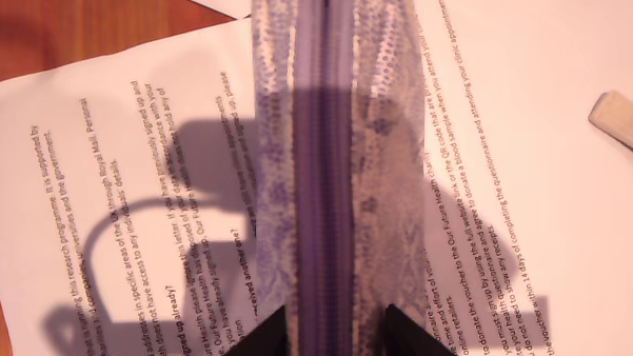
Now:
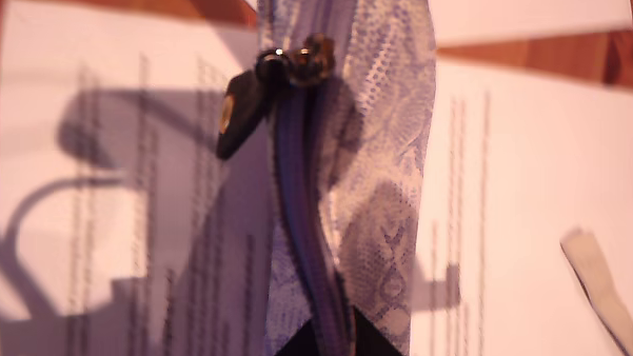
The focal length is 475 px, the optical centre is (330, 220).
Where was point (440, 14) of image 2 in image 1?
out of view
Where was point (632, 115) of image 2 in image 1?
out of view
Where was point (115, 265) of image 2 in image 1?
[127, 283]
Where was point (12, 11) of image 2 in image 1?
out of view
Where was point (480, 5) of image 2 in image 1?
out of view
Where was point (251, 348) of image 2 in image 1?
hidden
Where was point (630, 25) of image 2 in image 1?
out of view
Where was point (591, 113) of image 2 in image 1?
out of view
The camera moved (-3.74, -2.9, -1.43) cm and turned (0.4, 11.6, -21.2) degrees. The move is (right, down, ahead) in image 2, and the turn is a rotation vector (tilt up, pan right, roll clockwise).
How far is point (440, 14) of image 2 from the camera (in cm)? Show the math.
Match in image 1: out of view, so can't triangulate
Depth by eye: about 22.4 cm
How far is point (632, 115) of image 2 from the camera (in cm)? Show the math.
Match in image 1: out of view, so can't triangulate
Depth by eye: about 25.2 cm
